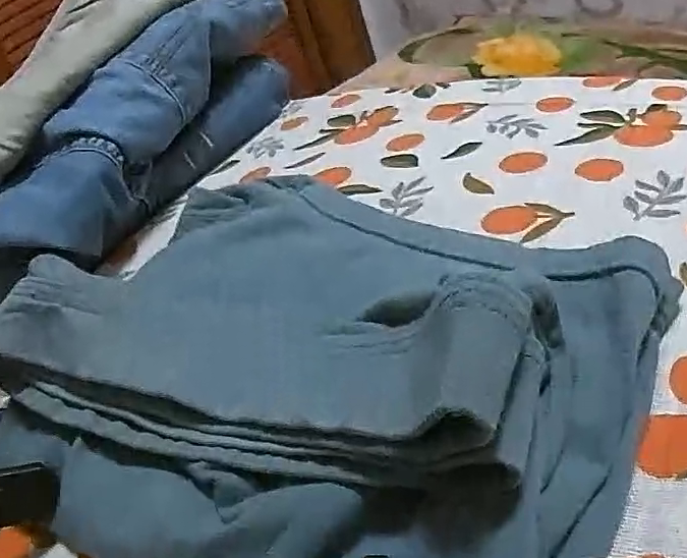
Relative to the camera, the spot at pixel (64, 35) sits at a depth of 376 mm.
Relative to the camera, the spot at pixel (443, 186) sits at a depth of 275 mm.
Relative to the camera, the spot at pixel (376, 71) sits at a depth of 1353 mm.
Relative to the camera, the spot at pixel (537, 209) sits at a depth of 236 mm.
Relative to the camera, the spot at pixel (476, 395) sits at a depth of 122 mm.
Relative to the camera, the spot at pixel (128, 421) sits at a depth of 175 mm.
